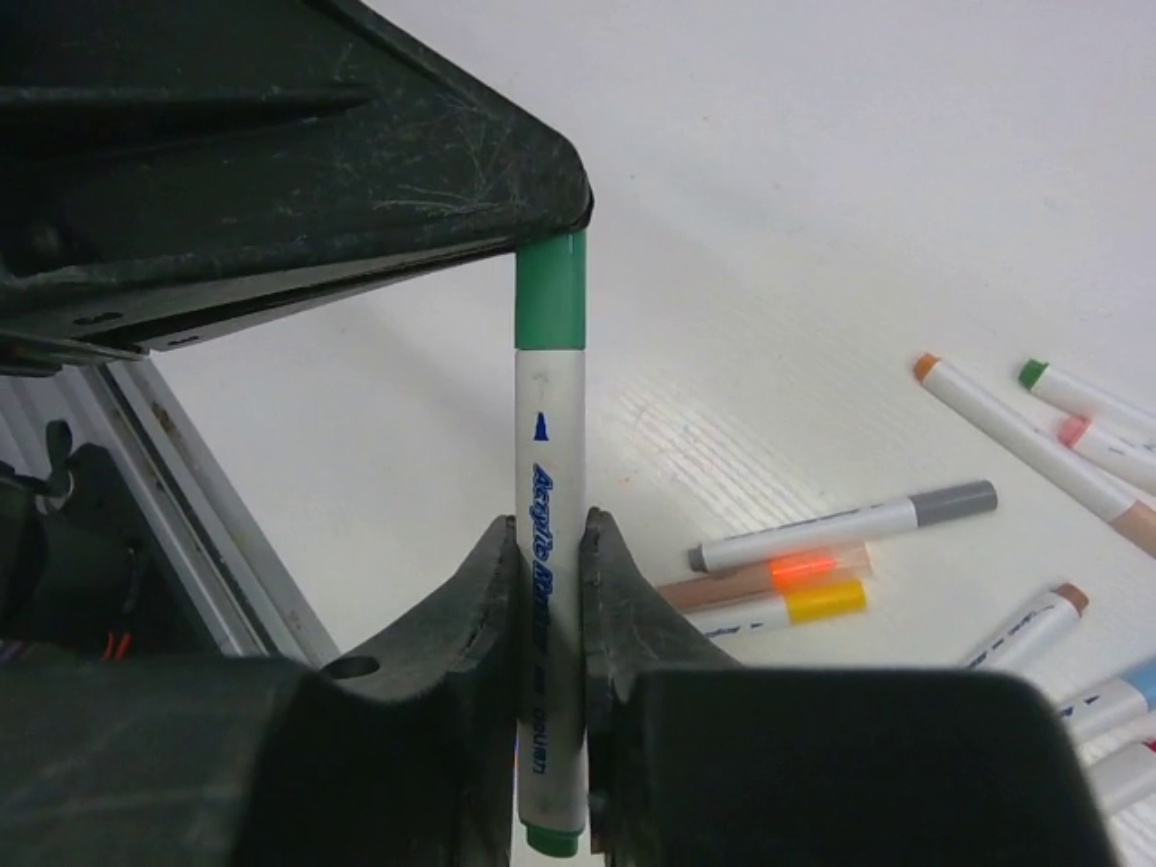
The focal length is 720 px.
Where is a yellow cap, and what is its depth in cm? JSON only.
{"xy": [817, 604], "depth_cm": 28.0}
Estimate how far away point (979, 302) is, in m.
0.303
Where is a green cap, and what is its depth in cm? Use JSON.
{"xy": [1030, 374], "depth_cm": 28.3}
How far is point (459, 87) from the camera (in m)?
0.107
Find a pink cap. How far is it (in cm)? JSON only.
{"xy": [1073, 425], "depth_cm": 27.2}
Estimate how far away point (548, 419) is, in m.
0.120
